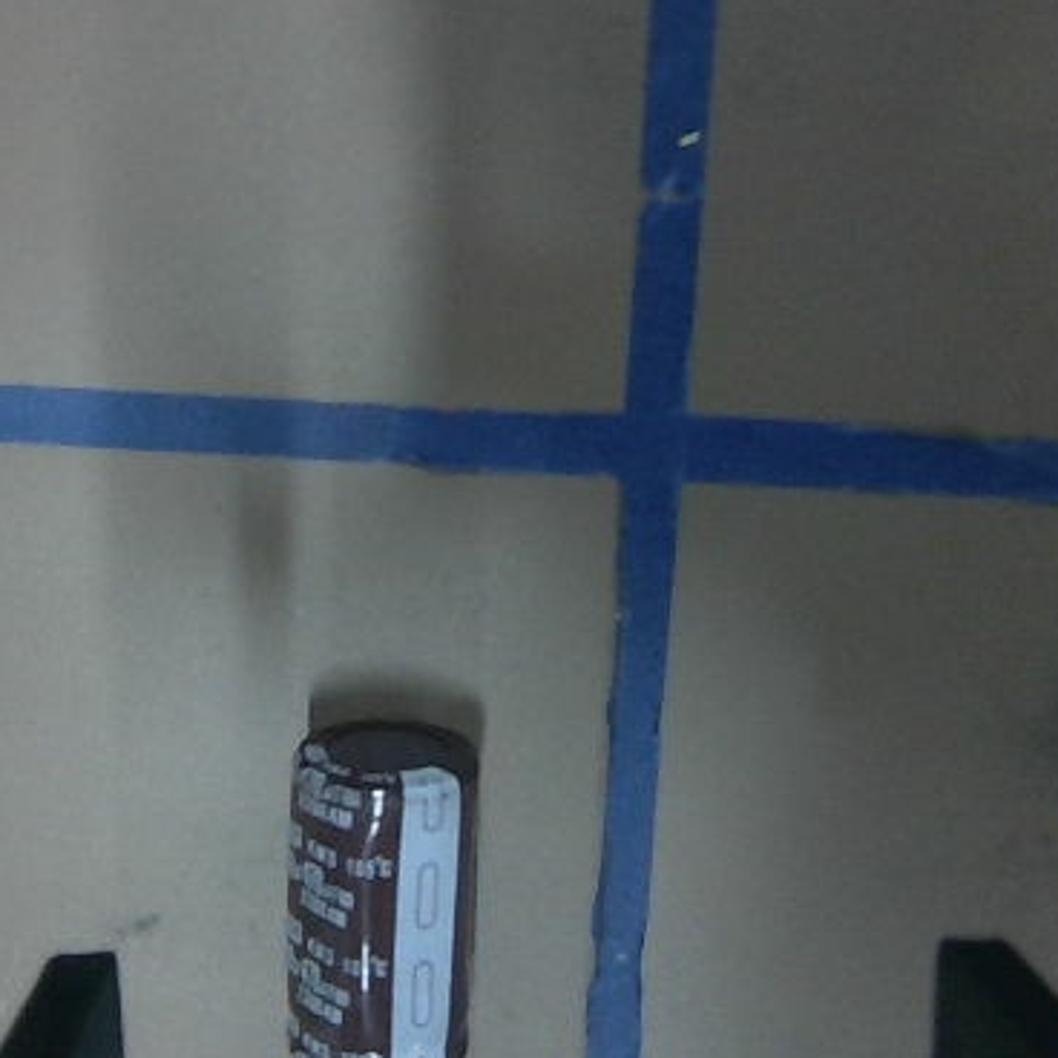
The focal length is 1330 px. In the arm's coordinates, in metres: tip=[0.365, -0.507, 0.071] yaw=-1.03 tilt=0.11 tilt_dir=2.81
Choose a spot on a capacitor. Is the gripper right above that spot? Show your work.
Capacitor: pixel (383, 904)
Going straight down, the gripper lands at: (520, 770)
Gap right in the image ≈ -0.020 m
Gap up in the image ≈ -0.009 m
Image right, in the arm's axes = (cos(yaw), sin(yaw)) = (cos(-1.03), sin(-1.03)) = (0.515, -0.857)
Image up, in the arm's axes = (-sin(yaw), cos(yaw)) = (0.857, 0.515)
Move = gap right * image right + gap up * image up = -0.020 * (0.515, -0.857) + (-0.009) * (0.857, 0.515) = (-0.018, 0.013) m
New position = tip + move = (0.365, -0.507) + (-0.018, 0.013) = (0.347, -0.494) m
Distance to move = sqrt((-0.018)^2 + 0.013^2) = 0.022 m
Lined up (within 0.02 m)? 0.022 >= 0.02, so no
